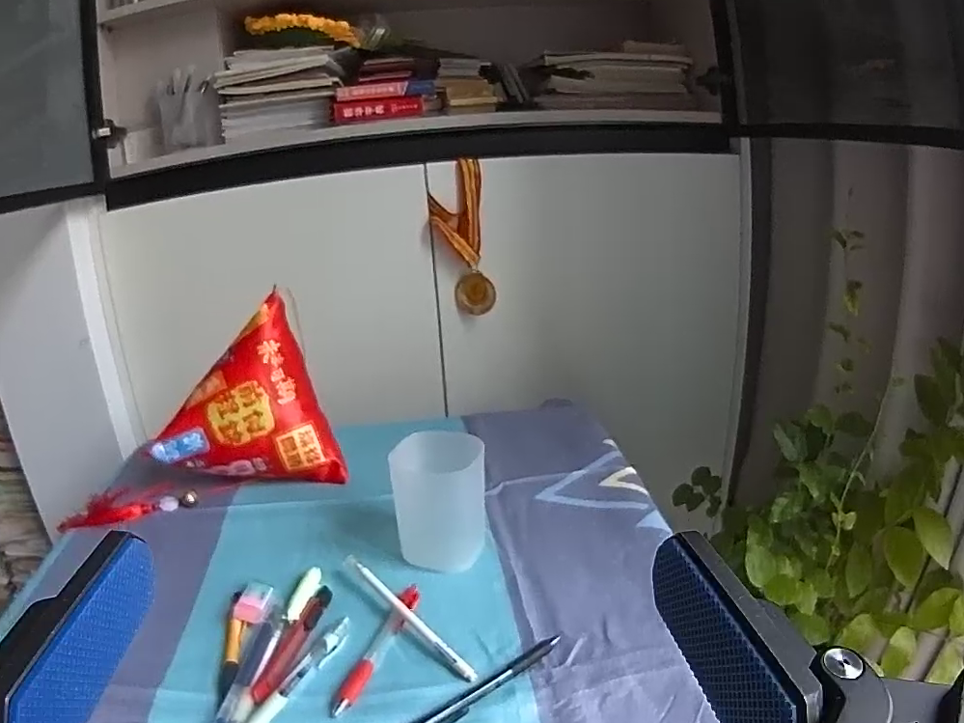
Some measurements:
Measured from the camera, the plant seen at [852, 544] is 52.3 cm away.
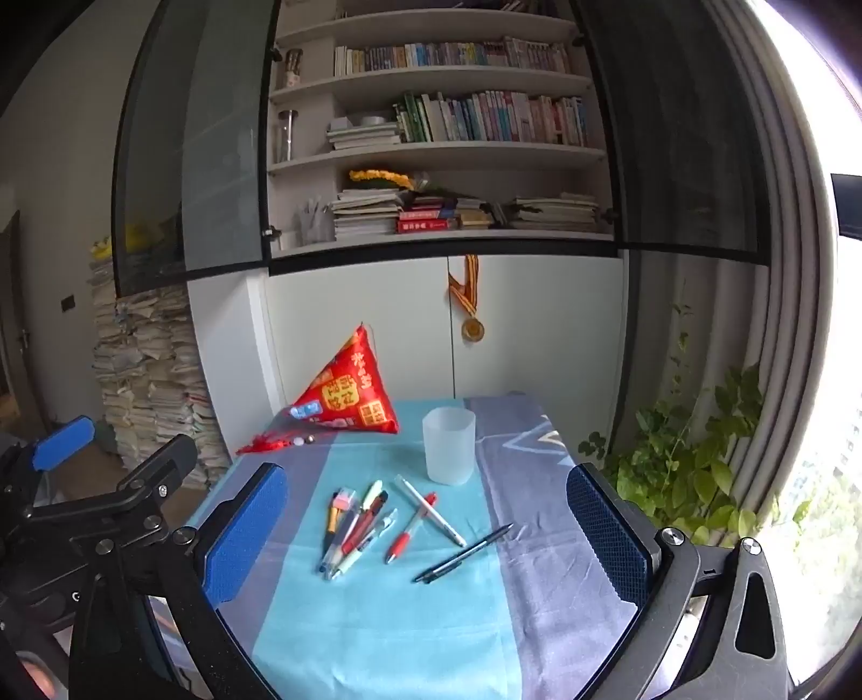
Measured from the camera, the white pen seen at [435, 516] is 39.7 cm away.
